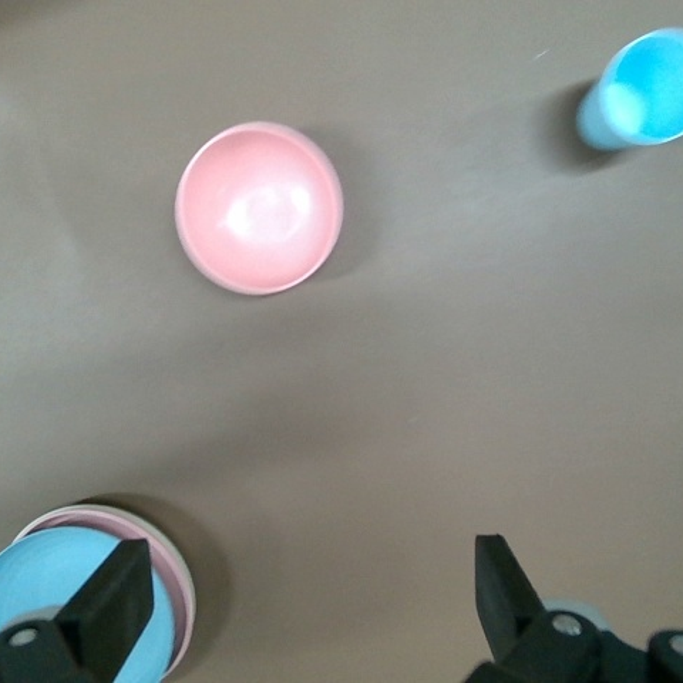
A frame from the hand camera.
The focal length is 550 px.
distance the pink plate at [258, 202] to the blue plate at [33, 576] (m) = 0.405
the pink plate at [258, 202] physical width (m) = 0.144
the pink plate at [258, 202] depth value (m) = 0.495
